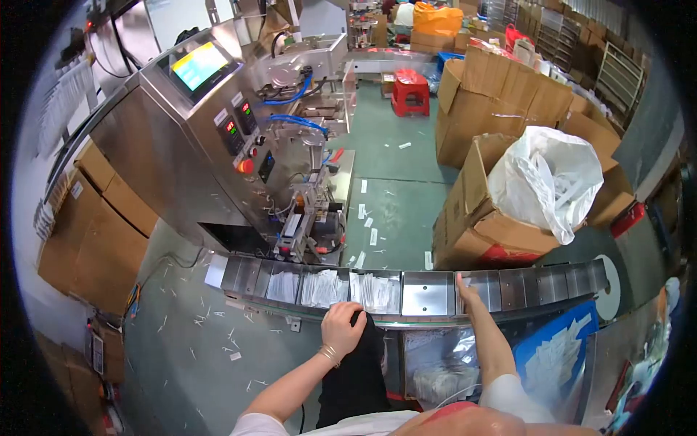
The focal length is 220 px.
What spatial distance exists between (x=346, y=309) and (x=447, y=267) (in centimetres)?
56.1

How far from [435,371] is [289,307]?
546 mm

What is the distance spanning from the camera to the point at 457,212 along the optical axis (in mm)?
721

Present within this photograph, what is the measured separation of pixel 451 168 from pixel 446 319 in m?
1.015

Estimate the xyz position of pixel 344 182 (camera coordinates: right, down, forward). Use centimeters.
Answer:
(-1.9, -17.8, 111.8)

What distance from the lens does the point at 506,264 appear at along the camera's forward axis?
636 millimetres

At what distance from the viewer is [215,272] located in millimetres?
707

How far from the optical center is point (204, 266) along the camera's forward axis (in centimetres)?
103.2

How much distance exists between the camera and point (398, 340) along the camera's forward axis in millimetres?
734

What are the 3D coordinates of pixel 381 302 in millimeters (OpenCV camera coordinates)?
(93, 240, 597)

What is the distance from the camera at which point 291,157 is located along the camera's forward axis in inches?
34.58

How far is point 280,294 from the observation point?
69.3 centimetres

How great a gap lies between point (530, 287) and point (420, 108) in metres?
1.524

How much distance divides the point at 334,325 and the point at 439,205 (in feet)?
3.201

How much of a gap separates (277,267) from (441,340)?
2.271 feet

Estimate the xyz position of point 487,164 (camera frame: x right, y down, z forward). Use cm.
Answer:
(49.5, -19.1, 67.2)

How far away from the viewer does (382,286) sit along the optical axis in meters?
0.611

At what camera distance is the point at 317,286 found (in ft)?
2.111
